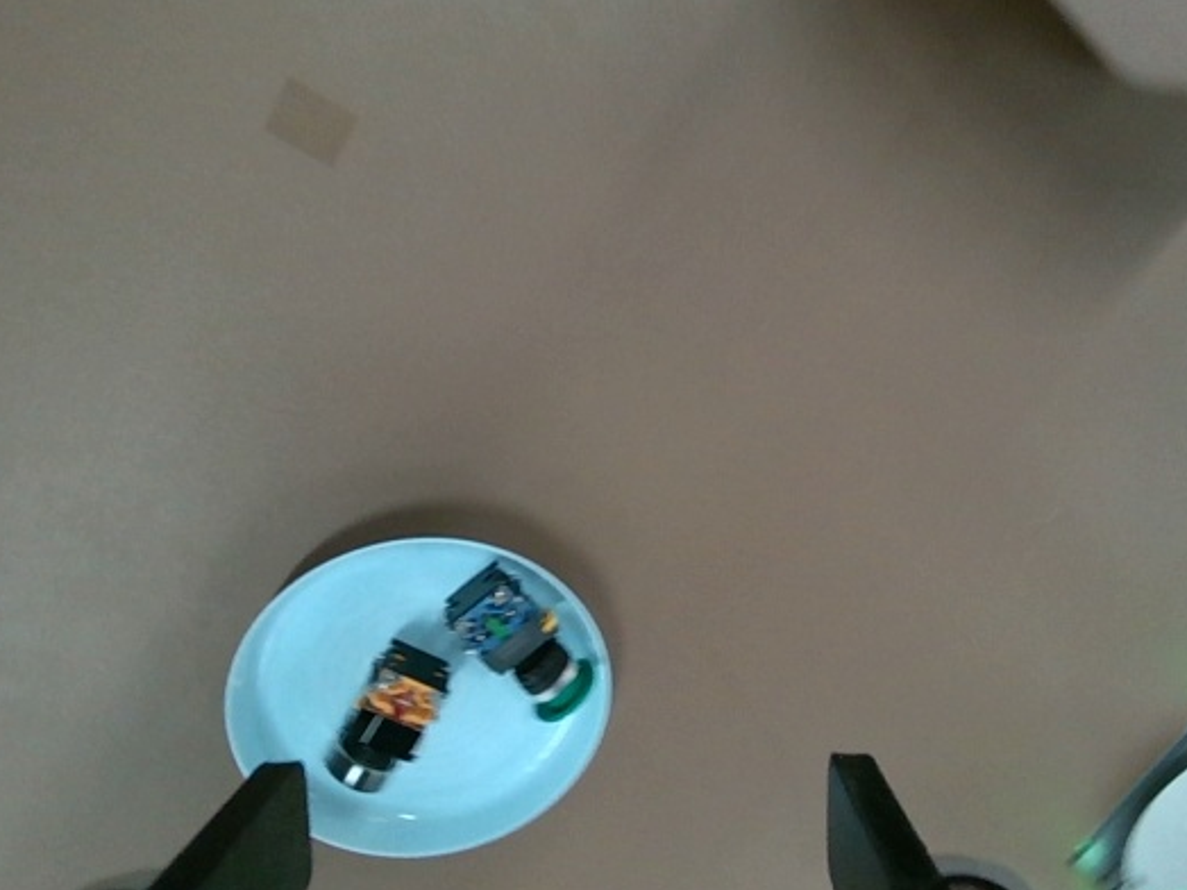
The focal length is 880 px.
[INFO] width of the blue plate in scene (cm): 19
